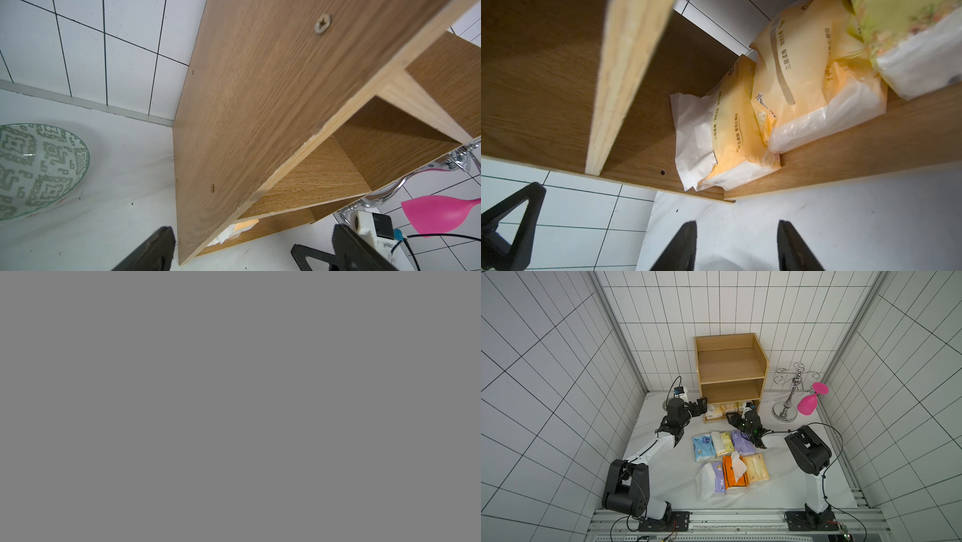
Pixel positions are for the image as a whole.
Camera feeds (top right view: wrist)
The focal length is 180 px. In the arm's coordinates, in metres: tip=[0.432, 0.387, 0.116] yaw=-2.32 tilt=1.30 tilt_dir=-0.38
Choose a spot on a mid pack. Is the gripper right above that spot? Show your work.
Mid pack: at (808, 75)
Spot straight below the gripper: (836, 247)
Offset right in the image ≈ 0.049 m, after correcting for the viewing angle (in raw pixels, the point is left of the landing spot)
Offset up in the image ≈ 0.085 m
Image right, in the arm's axes = (cos(yaw), sin(yaw)) = (cos(-2.32), sin(-2.32)) = (-0.681, -0.732)
Image up, in the arm's axes = (-sin(yaw), cos(yaw)) = (0.732, -0.681)
Move = offset right · image right + offset up · image up = 0.049 · (-0.681, -0.732) + 0.085 · (0.732, -0.681) = (0.029, -0.094) m
Goal = tip + move = (0.432, 0.387) + (0.029, -0.094) = (0.461, 0.293) m
Distance to move = √(0.029² + (-0.094)²) = 0.098 m
Lined up (within 0.02 m)? 0.098 ≥ 0.02, so no
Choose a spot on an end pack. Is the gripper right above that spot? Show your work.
End pack: at (737, 137)
Spot straight below the gripper: (836, 247)
Offset right in the image ≈ -0.028 m
Offset up in the image ≈ 0.077 m
Image right, in the arm's axes = (cos(yaw), sin(yaw)) = (cos(-2.32), sin(-2.32)) = (-0.681, -0.732)
Image up, in the arm's axes = (-sin(yaw), cos(yaw)) = (0.732, -0.681)
Move = offset right · image right + offset up · image up = -0.028 · (-0.681, -0.732) + 0.077 · (0.732, -0.681) = (0.075, -0.032) m
Goal = tip + move = (0.432, 0.387) + (0.075, -0.032) = (0.507, 0.355) m
Distance to move = √(0.075² + (-0.032)²) = 0.082 m
Lined up (within 0.02 m)? 0.082 ≥ 0.02, so no
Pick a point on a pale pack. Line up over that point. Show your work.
Pale pack: at (922, 18)
Spot straight below the gripper: (836, 247)
Offset right in the image ≈ 0.104 m
Offset up in the image ≈ 0.069 m
Image right, in the arm's axes = (cos(yaw), sin(yaw)) = (cos(-2.32), sin(-2.32)) = (-0.681, -0.732)
Image up, in the arm's axes = (-sin(yaw), cos(yaw)) = (0.732, -0.681)
Move = offset right · image right + offset up · image up = 0.104 · (-0.681, -0.732) + 0.069 · (0.732, -0.681) = (-0.020, -0.123) m
Goal = tip + move = (0.432, 0.387) + (-0.020, -0.123) = (0.412, 0.264) m
Distance to move = √((-0.020)² + (-0.123)²) = 0.125 m
Lined up before the move (within 0.02 m)? 0.125 ≥ 0.02, so no
